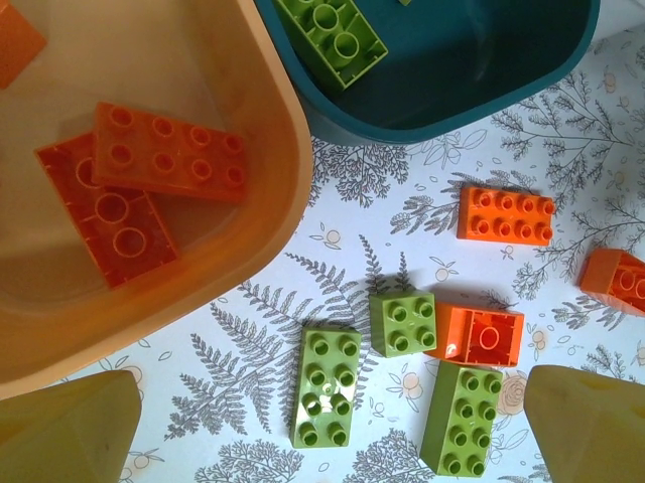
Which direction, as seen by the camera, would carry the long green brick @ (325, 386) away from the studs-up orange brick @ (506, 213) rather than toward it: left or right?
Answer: left
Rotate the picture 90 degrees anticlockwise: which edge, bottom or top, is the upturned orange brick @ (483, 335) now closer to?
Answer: top
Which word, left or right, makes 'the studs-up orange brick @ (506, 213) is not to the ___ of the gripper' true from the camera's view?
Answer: left
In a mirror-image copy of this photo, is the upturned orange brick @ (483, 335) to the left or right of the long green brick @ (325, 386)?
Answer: left
